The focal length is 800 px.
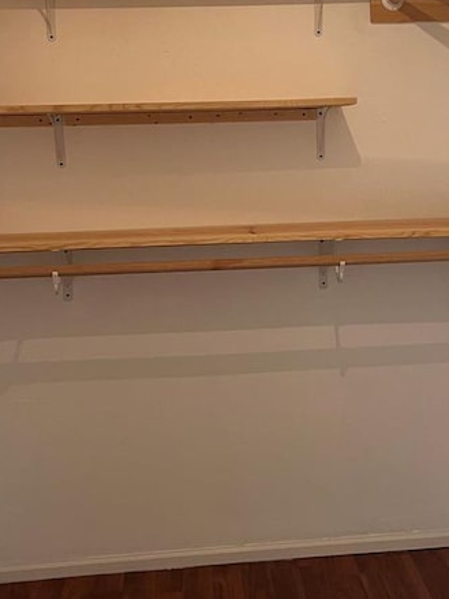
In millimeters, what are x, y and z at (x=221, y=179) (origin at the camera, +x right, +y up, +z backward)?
(-8, 412, -2715)

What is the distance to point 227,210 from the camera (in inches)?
108

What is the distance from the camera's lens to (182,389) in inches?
113

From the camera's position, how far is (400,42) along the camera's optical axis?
264 centimetres

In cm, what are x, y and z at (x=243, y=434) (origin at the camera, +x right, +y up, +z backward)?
(7, -48, -291)

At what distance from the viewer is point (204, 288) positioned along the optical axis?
2796 millimetres

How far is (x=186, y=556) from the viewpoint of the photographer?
297cm

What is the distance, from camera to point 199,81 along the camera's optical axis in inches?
104

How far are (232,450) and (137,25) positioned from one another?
4.98 feet

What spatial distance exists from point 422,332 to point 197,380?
2.71 ft

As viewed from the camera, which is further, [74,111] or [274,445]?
[274,445]

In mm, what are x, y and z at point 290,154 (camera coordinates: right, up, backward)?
(225, 497, -2702)

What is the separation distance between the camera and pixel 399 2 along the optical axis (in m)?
2.56

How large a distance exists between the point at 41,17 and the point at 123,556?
6.20 ft

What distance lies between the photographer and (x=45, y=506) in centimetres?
293

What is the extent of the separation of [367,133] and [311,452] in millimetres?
1162

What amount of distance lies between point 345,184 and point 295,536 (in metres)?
1.30

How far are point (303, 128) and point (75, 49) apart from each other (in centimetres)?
80

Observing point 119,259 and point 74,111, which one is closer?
point 74,111

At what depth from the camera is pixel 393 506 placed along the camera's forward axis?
2.99 metres
